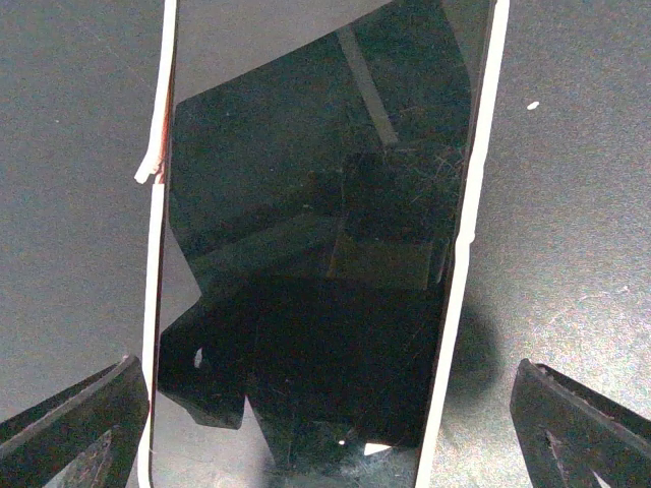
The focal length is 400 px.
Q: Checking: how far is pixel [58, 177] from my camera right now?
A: about 0.110 m
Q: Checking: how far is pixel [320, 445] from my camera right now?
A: about 0.108 m
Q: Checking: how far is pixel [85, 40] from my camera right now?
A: about 0.105 m
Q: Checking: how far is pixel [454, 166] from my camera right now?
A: about 0.100 m
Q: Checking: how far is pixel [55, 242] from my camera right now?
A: about 0.113 m
